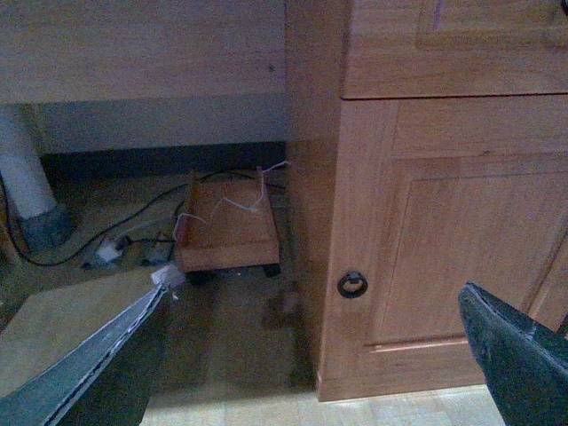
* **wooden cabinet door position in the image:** column 444, row 240
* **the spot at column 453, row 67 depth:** 324 mm.
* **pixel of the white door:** Not found.
